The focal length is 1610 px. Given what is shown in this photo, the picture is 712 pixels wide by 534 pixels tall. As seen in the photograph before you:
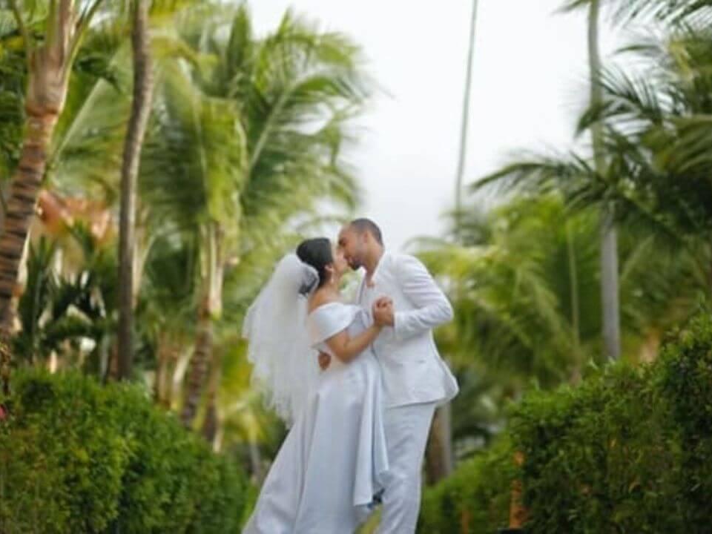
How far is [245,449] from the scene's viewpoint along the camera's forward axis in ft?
227

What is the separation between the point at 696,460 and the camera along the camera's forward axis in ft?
26.5

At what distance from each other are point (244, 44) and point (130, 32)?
873 centimetres

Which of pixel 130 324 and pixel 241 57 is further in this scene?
pixel 241 57

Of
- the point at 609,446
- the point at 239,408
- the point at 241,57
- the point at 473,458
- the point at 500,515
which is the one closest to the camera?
the point at 609,446

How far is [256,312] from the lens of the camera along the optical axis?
10016mm

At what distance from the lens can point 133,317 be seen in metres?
21.3

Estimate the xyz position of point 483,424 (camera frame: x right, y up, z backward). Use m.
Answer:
(4.14, -5.13, -52.30)

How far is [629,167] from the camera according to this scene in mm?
20211

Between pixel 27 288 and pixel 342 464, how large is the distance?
15.8m

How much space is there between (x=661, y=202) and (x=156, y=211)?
11.0 metres

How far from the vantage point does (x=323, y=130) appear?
98.3 feet

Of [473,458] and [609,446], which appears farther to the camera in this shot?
[473,458]

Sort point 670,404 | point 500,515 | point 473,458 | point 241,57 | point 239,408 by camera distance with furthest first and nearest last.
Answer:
point 239,408, point 241,57, point 473,458, point 500,515, point 670,404

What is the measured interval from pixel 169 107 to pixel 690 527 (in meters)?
20.4

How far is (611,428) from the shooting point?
9913 mm

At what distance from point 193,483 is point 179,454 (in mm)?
1426

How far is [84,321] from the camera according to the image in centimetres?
2471

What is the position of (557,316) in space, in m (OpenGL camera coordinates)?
(3.70, -0.91, -29.54)

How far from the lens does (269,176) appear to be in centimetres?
2931

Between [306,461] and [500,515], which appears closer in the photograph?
[306,461]

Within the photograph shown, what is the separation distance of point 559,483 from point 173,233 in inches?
712

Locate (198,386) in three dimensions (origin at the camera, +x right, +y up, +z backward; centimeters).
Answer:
(-275, -208, -2816)
